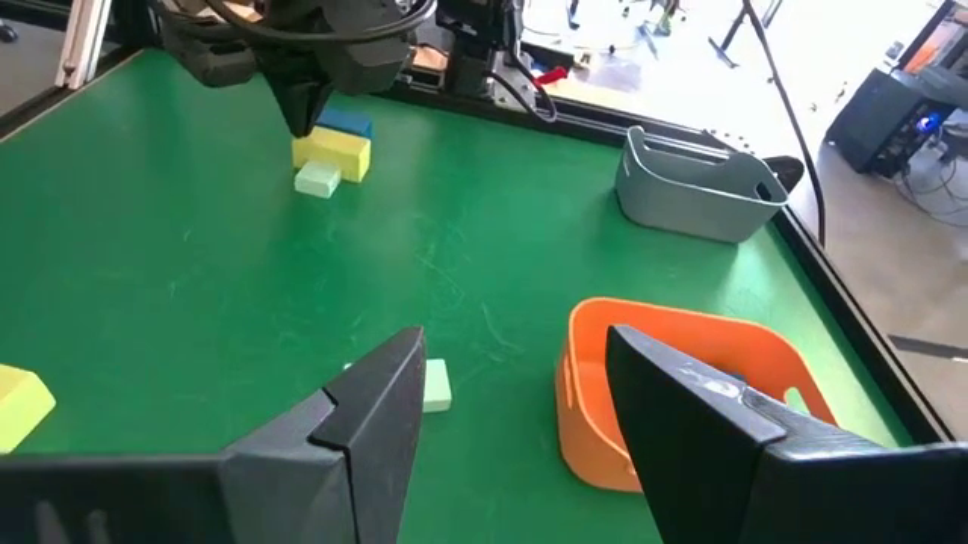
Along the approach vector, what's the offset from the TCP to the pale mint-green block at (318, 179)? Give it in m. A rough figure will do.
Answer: The pale mint-green block at (318, 179) is 0.31 m ahead.
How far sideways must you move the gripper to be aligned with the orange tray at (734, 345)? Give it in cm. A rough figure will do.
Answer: About 15 cm to the right.
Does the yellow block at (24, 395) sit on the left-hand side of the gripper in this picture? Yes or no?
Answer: yes
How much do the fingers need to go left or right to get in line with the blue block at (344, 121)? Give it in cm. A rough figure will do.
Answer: Approximately 14 cm to the left.
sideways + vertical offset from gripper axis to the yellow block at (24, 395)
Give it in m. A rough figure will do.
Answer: To center the yellow block at (24, 395) on the tool axis, the gripper moves 0.22 m to the left and 0.08 m down.
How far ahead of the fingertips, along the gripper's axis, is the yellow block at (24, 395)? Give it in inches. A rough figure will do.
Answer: Approximately 4 in.
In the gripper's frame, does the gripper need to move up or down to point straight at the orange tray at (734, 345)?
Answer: In gripper coordinates, the vertical direction toward the orange tray at (734, 345) is down.
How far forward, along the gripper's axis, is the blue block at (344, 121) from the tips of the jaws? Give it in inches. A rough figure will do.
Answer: About 15 in.
